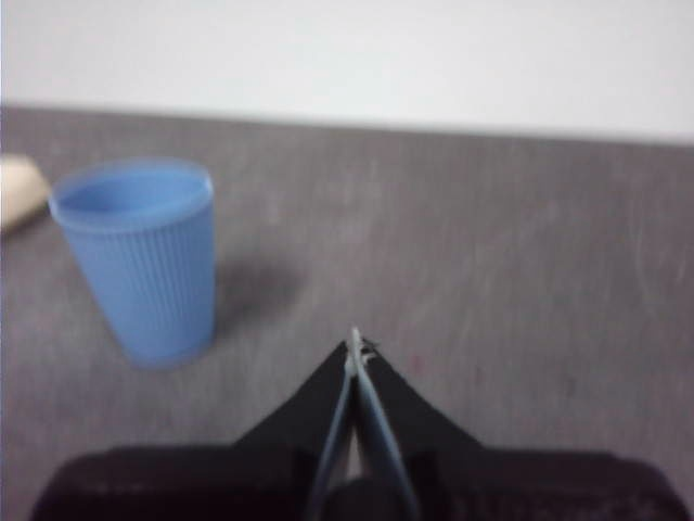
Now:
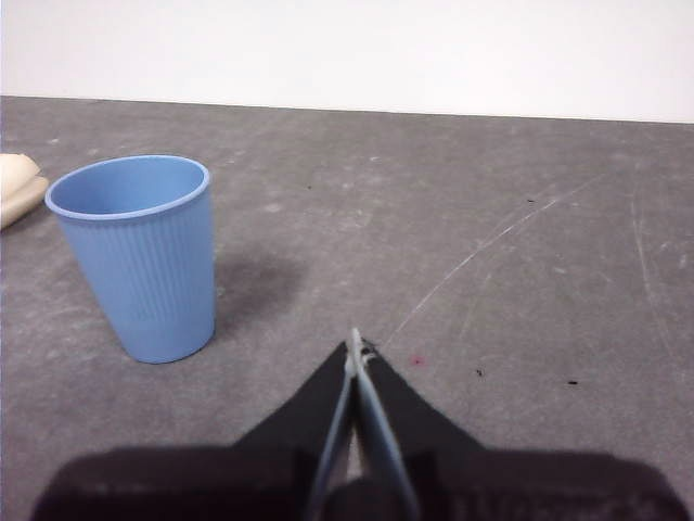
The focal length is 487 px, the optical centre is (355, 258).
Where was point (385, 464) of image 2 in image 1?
on the gripper
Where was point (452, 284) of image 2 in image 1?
[452, 292]
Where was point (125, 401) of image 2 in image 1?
[124, 403]
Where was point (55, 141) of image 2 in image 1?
[58, 149]
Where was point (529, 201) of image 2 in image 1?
[529, 212]
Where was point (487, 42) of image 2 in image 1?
[486, 58]
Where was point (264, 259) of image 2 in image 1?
[264, 266]
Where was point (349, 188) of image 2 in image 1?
[350, 197]
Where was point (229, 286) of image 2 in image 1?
[229, 286]
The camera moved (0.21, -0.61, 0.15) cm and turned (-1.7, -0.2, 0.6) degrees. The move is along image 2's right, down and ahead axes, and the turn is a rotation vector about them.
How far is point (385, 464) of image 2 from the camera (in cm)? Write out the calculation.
Same point in image 1: it moves with the camera, so can't triangulate
Depth ~ 8.7 cm
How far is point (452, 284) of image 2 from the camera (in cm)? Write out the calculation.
Same point in image 1: (452, 292)
Lens distortion: small
Without the rotation = (452, 292) rotated by (1.7, 0.2, -0.6) degrees = (454, 276)
Parallax in y = 276 - 284 = -8 px, too small to triangulate
Depth ~ 36.5 cm
